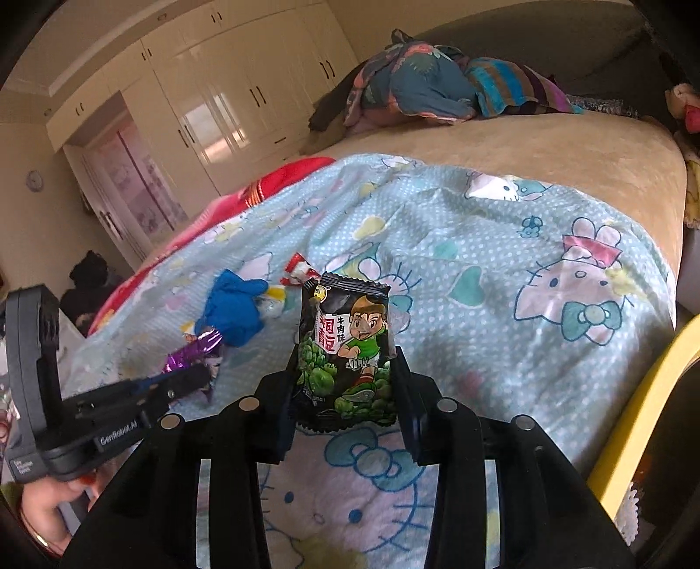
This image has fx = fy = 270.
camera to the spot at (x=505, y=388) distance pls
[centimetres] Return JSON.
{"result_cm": 10.2}
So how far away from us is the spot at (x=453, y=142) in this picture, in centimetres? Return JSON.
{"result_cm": 55.7}
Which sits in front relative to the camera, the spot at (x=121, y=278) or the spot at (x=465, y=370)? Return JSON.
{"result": "spot at (x=465, y=370)"}
